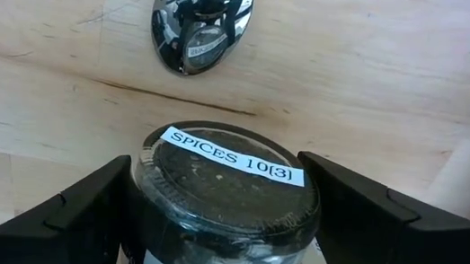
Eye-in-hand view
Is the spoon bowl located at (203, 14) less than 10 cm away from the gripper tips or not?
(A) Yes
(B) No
A
